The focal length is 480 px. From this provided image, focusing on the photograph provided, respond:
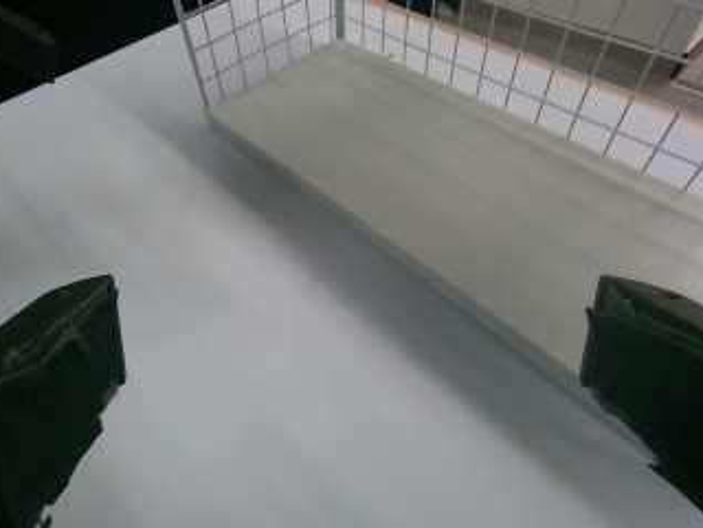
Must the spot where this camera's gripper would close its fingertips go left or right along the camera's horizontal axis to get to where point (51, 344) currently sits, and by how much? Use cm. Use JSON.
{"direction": "left", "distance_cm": 4.1}

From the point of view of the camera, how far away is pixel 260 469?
0.743 feet

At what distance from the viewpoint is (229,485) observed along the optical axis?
0.729ft

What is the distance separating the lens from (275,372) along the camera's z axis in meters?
0.257

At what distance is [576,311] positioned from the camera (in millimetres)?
258

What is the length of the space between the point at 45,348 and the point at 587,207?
30.6cm

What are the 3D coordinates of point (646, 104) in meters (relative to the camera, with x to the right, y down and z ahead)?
(0.227, -0.123, 0.388)

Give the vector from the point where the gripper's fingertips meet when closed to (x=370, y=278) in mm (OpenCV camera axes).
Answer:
(12, 2, 181)

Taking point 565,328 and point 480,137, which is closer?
point 565,328

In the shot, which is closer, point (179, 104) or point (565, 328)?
point (565, 328)

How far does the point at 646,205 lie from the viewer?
30.1 cm

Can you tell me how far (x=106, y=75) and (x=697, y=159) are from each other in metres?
0.501

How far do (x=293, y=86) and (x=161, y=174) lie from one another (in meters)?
0.133

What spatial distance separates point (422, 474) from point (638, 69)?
1686 mm

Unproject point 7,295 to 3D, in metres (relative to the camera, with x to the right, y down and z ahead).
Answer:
(-0.224, 0.021, 0.291)

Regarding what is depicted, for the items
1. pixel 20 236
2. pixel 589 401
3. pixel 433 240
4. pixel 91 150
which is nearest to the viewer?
pixel 589 401

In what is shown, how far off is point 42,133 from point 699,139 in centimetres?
52.0

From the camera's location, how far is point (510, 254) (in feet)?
0.925

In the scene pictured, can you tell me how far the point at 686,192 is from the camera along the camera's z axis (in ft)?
1.005

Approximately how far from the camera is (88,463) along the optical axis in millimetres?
227

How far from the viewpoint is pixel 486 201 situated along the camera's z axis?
309 mm

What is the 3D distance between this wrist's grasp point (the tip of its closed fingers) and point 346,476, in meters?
0.146

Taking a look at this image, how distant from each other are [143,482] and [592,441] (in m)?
0.214

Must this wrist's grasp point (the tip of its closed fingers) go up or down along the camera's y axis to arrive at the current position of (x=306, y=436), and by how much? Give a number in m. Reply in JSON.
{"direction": "down", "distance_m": 0.079}

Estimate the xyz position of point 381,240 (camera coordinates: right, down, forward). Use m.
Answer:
(0.017, -0.014, 0.297)

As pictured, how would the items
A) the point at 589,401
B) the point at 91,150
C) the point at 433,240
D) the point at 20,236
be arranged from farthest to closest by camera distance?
the point at 91,150 > the point at 20,236 > the point at 433,240 > the point at 589,401

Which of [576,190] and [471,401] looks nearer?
[471,401]
